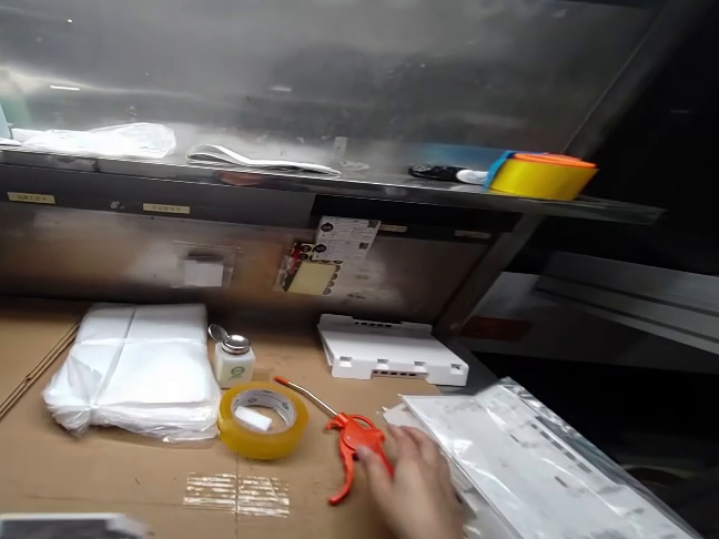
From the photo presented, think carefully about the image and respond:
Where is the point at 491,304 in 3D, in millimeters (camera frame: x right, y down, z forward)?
(283, 110, 966)

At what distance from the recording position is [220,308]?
0.662 meters

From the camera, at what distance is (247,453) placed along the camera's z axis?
1.300 ft

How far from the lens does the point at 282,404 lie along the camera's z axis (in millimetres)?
462

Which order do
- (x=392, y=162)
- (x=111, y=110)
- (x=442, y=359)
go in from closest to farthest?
(x=111, y=110), (x=392, y=162), (x=442, y=359)

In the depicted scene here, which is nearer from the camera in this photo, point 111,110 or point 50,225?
point 111,110

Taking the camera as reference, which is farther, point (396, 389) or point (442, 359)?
point (442, 359)

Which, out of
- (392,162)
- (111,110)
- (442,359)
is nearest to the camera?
(111,110)

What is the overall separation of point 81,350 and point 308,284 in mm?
422

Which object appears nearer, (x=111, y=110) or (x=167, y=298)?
(x=111, y=110)

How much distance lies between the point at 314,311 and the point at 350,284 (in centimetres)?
10.6

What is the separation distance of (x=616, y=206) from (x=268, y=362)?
54.2 cm

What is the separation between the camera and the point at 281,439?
0.419 metres

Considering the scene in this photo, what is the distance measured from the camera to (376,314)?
2.500 ft

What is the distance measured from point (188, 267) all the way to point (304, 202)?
27.7 centimetres

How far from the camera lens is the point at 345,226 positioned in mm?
620

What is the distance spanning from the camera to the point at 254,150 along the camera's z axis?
1.682ft

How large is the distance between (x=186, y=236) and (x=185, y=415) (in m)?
0.627

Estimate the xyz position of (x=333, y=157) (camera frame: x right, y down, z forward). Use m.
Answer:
(-0.040, -0.226, 0.566)

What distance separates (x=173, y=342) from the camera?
0.487 meters

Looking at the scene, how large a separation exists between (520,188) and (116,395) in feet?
2.022

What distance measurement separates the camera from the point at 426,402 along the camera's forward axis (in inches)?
21.30

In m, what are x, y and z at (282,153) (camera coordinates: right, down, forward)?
(-0.114, -0.236, 0.536)
